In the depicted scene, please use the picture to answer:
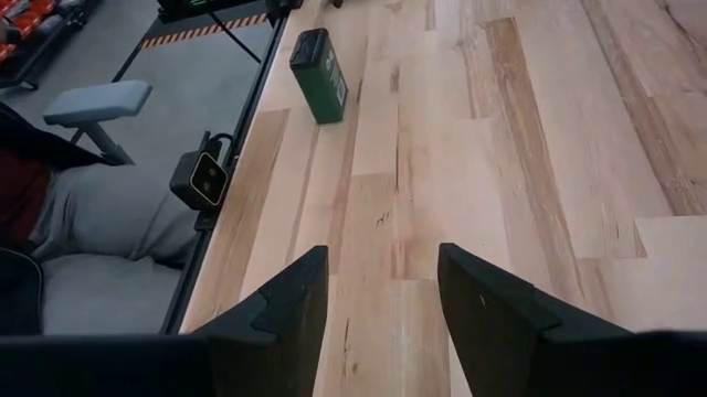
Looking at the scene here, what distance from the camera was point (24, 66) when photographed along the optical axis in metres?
2.720

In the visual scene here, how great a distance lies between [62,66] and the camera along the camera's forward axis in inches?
110.02

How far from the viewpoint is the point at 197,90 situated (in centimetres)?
205.9

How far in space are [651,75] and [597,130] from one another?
0.082m

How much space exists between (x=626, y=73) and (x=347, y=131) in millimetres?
272

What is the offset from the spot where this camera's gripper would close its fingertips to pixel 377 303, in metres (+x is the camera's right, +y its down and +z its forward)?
(0.010, 0.062, 0.169)

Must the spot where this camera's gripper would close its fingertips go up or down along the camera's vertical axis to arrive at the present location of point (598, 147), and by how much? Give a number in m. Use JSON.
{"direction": "up", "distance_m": 0.062}

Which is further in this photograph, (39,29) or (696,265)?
(39,29)

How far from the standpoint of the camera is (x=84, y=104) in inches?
25.21

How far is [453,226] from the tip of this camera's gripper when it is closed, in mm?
201

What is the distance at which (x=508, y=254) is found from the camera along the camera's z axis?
27.1 cm

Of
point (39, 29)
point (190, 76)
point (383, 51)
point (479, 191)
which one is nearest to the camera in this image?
point (479, 191)

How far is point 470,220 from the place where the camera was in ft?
0.969

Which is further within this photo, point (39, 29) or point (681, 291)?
point (39, 29)

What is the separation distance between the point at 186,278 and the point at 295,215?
119mm

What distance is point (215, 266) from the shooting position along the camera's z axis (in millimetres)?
338

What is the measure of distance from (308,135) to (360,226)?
14.0cm

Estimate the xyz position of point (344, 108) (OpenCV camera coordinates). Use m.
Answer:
(-0.008, -0.102, 0.406)

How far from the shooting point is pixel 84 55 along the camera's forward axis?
280.5 cm

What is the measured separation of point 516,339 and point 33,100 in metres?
3.516

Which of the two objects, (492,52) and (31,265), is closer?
(492,52)

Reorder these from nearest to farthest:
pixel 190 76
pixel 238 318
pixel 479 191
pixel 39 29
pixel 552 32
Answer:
pixel 238 318 → pixel 479 191 → pixel 552 32 → pixel 190 76 → pixel 39 29

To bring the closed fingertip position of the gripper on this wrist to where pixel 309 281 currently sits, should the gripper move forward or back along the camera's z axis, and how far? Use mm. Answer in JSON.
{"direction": "back", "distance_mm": 32}

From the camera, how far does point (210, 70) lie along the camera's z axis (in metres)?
2.148

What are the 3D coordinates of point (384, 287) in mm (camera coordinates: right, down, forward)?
(27, 69, 284)

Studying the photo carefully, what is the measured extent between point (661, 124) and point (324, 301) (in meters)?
0.344

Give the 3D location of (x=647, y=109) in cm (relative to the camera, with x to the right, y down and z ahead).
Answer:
(25.6, -7.7, 30.6)
